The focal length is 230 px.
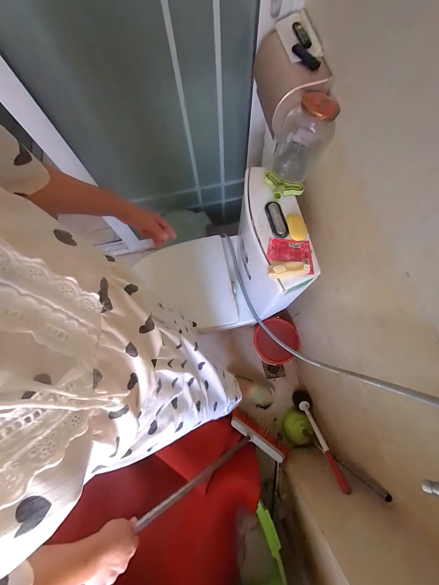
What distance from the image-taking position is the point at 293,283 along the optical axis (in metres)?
0.539

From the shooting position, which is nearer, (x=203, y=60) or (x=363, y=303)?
(x=363, y=303)

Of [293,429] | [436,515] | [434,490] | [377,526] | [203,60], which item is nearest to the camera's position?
[434,490]

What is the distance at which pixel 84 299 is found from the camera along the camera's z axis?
0.203 meters

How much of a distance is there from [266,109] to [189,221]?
0.643 m

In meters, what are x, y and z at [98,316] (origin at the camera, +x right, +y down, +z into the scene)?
(-0.117, 0.023, 0.220)

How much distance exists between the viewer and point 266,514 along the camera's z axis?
876 millimetres

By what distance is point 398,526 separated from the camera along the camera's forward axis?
56.6 cm

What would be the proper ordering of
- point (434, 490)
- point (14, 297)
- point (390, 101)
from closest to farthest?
1. point (14, 297)
2. point (434, 490)
3. point (390, 101)

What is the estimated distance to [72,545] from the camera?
347 millimetres

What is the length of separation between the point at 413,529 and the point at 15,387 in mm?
859

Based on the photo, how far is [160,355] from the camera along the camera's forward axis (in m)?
0.397

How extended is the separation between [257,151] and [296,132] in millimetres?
387

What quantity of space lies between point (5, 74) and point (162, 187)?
0.597 metres

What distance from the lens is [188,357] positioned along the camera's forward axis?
1.803 feet

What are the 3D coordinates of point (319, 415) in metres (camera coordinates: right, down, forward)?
(0.452, 0.560, 1.035)

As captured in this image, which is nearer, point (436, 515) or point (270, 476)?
point (436, 515)

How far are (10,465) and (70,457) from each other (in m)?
0.040

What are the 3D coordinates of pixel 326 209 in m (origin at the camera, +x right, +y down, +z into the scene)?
(0.307, -0.236, 0.652)

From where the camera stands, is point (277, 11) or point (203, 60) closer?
point (277, 11)

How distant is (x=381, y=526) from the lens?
592 mm

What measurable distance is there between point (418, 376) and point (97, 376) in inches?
20.91

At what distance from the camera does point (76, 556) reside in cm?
34.1
